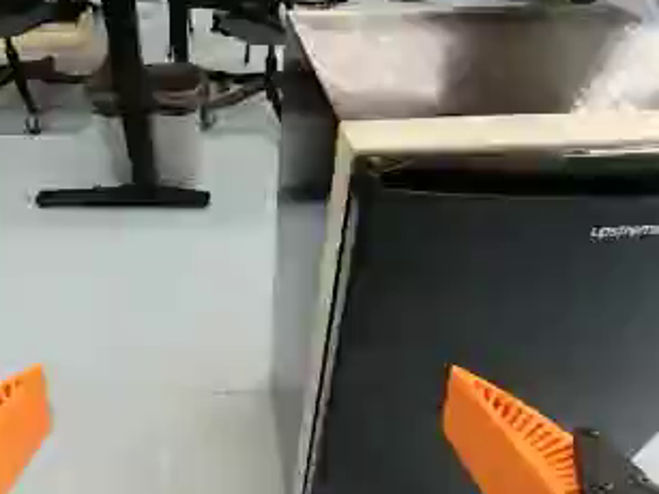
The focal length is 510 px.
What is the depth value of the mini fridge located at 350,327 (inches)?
The camera is 19.1 in from the mini fridge located at 350,327.
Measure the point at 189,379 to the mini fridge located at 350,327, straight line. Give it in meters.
roughly 0.746 m
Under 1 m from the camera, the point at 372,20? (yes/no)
yes
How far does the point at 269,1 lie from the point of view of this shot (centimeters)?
Its depth is about 170.0 cm.
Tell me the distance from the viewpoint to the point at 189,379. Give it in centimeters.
About 111.6 cm.
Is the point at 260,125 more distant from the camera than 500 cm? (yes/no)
no
